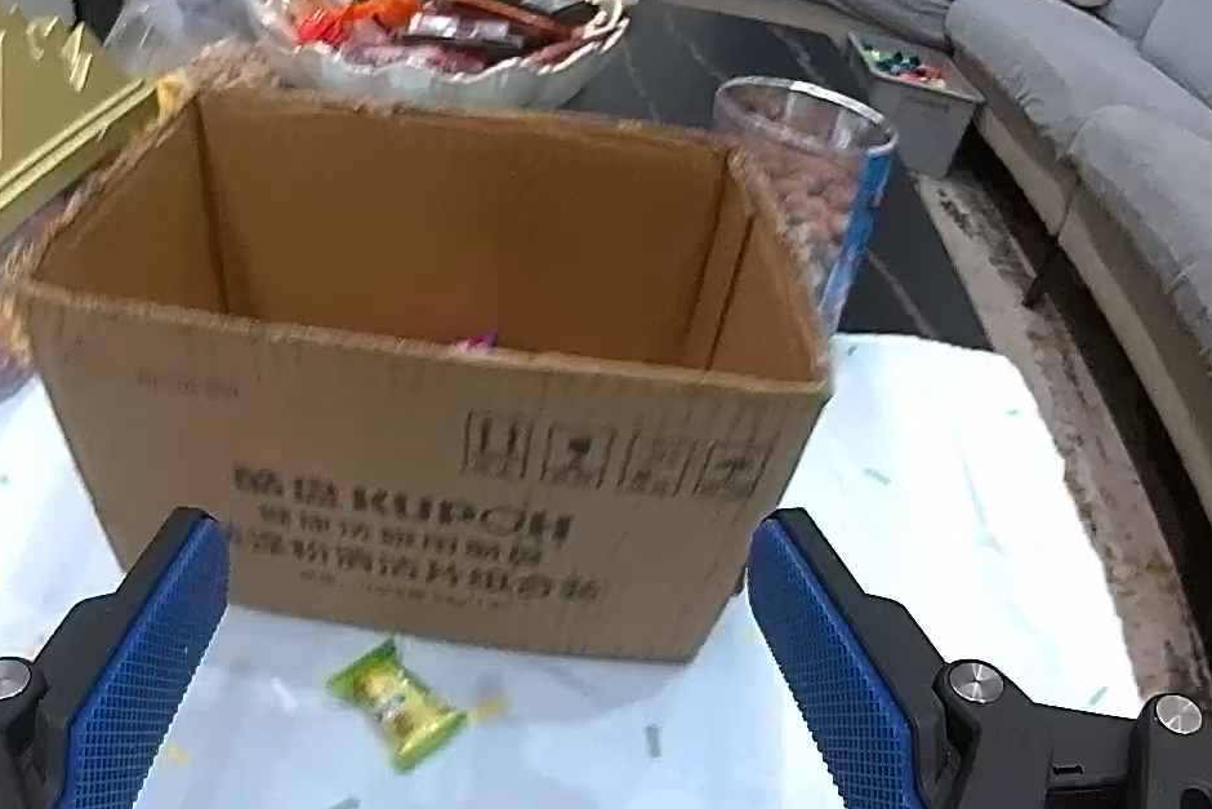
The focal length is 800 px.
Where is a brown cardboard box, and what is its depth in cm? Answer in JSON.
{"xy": [244, 410], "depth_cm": 21.2}
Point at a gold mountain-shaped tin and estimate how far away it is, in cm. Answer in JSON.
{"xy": [8, 107], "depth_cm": 34.8}
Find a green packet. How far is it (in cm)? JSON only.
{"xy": [415, 719], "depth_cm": 24.9}
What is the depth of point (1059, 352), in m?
1.090
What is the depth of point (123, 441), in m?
0.230
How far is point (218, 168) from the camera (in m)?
0.331
